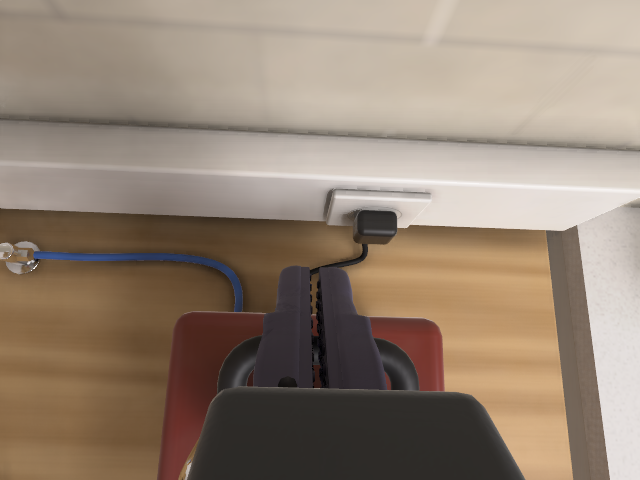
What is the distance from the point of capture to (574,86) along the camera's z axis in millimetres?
280

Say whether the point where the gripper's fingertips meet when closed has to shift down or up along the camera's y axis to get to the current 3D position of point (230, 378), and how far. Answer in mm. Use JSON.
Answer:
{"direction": "down", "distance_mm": 28}

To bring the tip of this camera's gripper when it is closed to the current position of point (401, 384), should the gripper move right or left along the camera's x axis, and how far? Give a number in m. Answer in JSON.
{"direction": "right", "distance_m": 0.030}

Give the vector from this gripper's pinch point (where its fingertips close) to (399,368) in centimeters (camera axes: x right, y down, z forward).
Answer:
(3.0, 2.6, -2.3)

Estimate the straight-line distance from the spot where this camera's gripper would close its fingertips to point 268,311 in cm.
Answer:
30.0

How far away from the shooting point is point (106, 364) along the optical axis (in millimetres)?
435

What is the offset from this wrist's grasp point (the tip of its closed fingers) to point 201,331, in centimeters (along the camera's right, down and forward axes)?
(-6.8, 3.7, 8.8)

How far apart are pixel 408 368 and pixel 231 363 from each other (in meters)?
0.060

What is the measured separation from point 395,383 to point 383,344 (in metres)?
0.014

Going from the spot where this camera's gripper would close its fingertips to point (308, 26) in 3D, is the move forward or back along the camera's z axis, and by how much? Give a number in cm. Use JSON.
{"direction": "forward", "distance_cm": 6.6}

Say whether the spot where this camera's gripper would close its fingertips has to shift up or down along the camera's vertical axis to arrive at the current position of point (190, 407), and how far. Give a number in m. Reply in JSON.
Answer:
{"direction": "down", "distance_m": 0.078}

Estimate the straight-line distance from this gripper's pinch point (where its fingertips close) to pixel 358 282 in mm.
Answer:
308

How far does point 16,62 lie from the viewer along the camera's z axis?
0.270 metres

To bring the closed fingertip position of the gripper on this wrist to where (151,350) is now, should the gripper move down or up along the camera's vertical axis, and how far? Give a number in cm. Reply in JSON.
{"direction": "down", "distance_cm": 9.6}

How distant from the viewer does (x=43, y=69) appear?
276 millimetres

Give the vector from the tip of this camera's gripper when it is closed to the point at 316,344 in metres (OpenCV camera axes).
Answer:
(0.001, 0.017, -0.023)

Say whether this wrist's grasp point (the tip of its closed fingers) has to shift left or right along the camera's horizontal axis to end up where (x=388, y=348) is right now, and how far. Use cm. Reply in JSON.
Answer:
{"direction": "right", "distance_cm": 2.6}

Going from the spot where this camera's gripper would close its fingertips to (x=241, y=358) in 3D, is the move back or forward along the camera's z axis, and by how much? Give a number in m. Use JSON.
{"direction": "back", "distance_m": 0.025}

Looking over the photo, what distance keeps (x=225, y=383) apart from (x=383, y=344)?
0.179 ft

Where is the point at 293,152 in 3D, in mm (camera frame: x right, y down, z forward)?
(-21, -70, 342)
